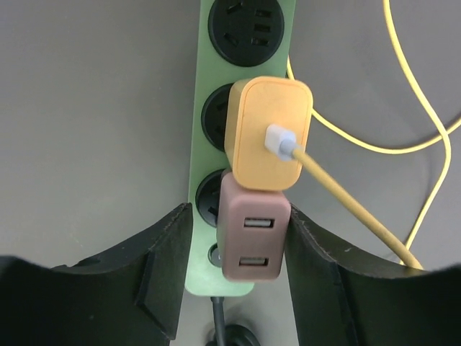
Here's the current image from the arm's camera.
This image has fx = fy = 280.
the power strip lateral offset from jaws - left by 0.018 meters
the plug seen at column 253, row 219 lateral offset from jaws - right by 0.007 meters
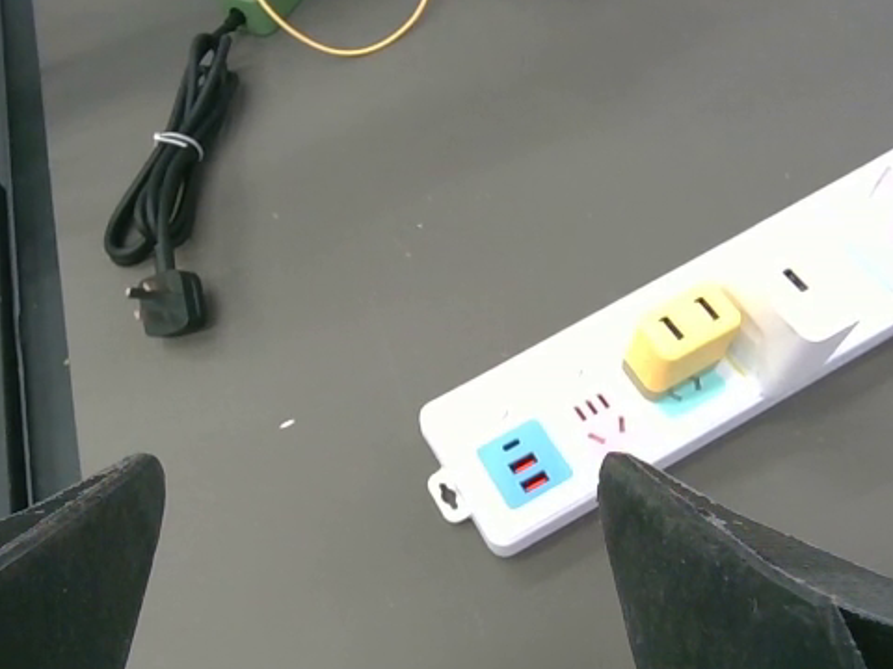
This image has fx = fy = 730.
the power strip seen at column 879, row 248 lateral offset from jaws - right by 0.230 meters
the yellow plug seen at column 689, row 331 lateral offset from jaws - right by 0.126 meters
